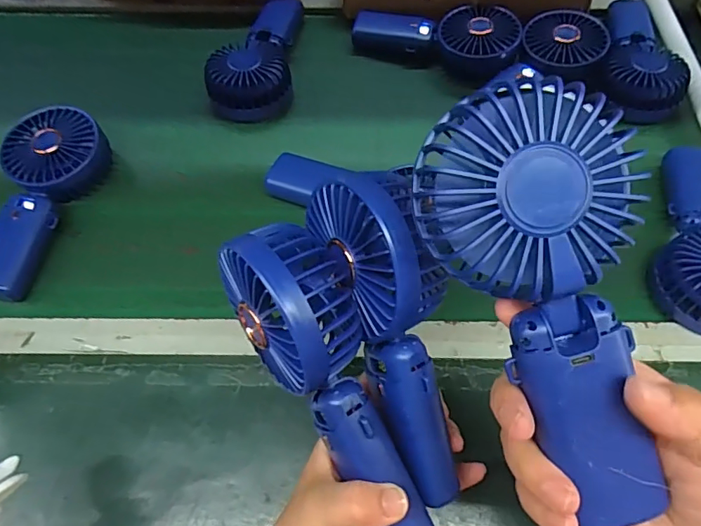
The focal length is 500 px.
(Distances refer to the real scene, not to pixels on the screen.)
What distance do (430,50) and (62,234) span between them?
0.415 m

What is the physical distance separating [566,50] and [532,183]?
409 millimetres

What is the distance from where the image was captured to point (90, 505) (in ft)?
1.141

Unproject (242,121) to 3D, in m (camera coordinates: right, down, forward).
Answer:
(-0.111, -0.146, 0.509)

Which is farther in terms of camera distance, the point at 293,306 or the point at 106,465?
the point at 106,465

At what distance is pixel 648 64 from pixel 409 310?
1.393ft

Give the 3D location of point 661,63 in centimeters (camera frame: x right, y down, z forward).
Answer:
(31.1, -20.0, 48.2)

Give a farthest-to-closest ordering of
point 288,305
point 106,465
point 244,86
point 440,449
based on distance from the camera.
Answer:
point 244,86 → point 106,465 → point 440,449 → point 288,305

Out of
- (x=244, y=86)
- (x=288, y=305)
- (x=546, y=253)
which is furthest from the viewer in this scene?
(x=244, y=86)

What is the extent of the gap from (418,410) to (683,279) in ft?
0.857

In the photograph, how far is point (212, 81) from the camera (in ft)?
1.618

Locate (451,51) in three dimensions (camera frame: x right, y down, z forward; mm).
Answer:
(106, -222, 512)

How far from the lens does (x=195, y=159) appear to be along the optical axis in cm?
50.6

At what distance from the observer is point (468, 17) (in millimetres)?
527

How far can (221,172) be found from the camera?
0.503 metres

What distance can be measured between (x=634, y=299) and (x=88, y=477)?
0.448 metres

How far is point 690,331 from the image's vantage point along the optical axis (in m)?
0.395

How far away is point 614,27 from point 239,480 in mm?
599

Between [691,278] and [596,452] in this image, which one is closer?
[596,452]

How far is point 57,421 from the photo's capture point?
37.1 centimetres

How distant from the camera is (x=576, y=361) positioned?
19.4cm

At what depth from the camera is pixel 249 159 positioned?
1.664ft

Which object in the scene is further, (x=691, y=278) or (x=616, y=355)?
(x=691, y=278)
